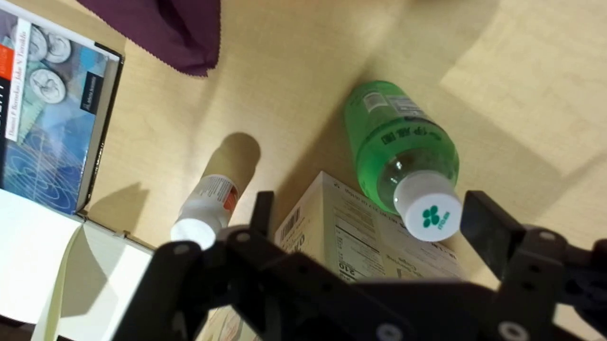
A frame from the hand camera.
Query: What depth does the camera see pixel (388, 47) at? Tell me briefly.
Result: It's 339 millimetres away.
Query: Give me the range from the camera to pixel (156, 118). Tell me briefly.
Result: Roughly 382 millimetres.
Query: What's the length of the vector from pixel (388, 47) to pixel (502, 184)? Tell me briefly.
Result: My estimate is 203 millimetres.
